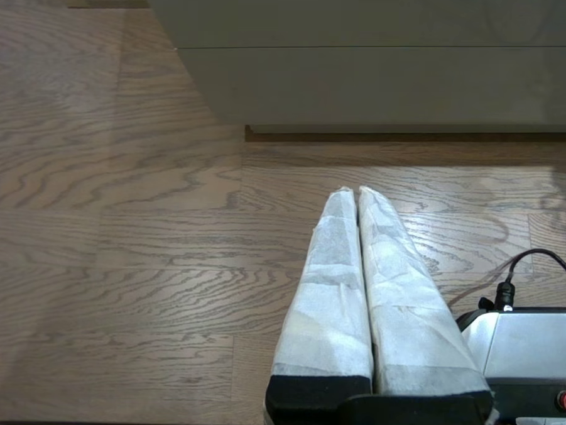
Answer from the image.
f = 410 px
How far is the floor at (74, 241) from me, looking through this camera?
90 centimeters, roughly.
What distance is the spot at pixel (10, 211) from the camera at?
I'd say 93 centimeters.
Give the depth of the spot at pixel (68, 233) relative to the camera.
Somewhere near 90 centimeters.
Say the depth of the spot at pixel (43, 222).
About 91 centimeters from the camera.
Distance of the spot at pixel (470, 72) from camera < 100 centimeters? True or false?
True
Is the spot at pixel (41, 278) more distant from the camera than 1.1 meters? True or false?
False
